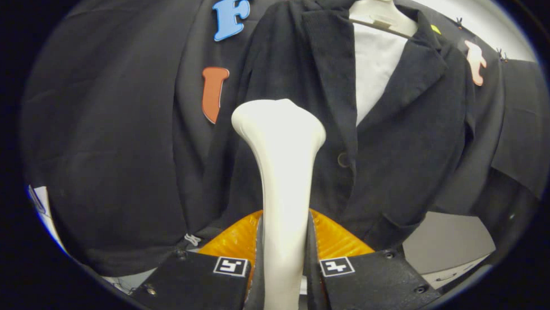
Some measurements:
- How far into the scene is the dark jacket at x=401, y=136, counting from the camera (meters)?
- ~0.187 m
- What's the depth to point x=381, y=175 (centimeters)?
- ~20.6 cm
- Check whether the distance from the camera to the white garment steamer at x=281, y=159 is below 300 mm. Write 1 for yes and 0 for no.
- 1
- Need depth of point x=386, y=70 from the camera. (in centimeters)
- ~17.4 cm
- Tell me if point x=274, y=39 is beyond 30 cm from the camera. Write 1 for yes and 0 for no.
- 0
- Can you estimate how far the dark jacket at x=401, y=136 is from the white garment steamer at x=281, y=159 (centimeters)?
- ~16.7 cm
